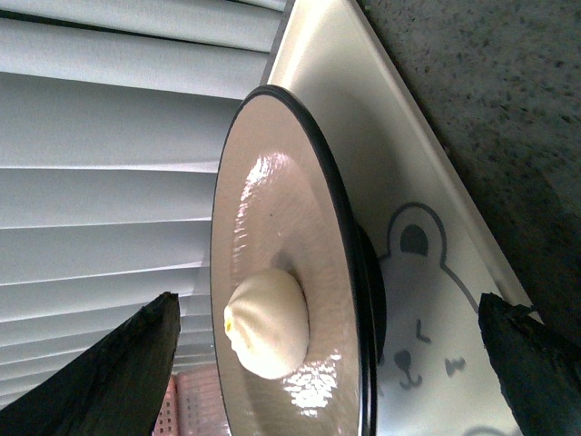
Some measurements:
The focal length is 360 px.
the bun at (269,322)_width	4.5 cm
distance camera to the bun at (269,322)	18.0 cm
